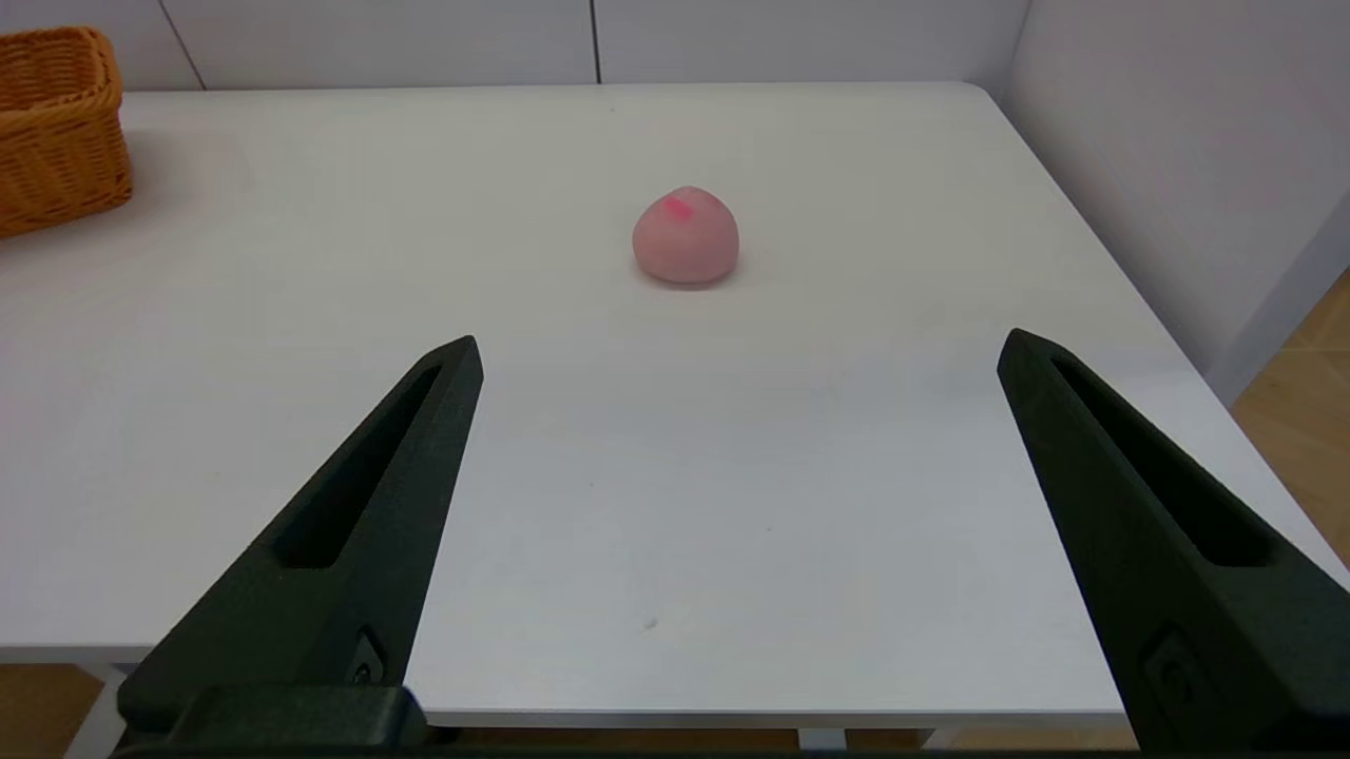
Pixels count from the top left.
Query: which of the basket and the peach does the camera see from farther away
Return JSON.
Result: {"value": "basket"}
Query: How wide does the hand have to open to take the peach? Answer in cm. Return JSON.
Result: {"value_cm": 6.5}
